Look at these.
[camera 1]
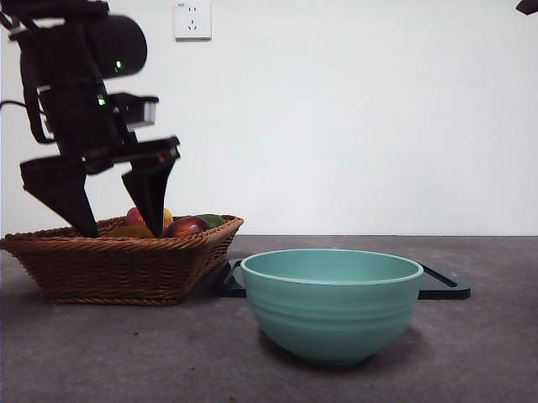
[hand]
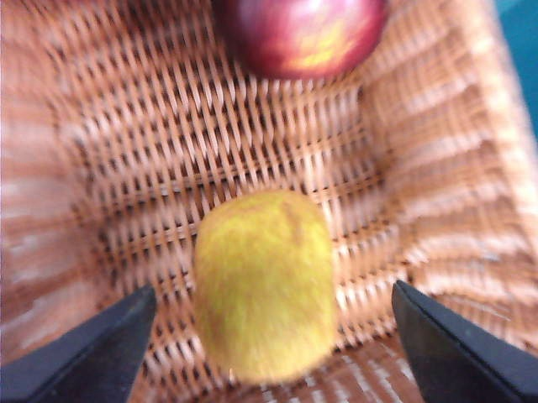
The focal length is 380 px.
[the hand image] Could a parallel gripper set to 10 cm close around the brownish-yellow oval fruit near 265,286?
yes

